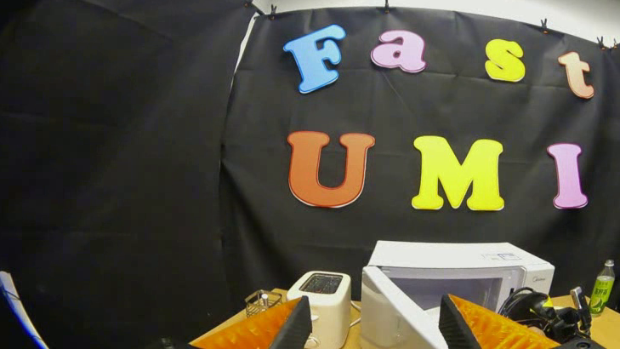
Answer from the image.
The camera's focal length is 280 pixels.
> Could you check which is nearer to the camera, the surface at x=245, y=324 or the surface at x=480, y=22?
The surface at x=245, y=324.
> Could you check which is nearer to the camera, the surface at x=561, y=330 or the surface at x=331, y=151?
The surface at x=561, y=330.
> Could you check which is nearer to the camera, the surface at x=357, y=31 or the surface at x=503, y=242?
The surface at x=503, y=242.
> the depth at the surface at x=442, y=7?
37.7 inches.
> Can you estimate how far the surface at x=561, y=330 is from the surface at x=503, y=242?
23.4 inches.
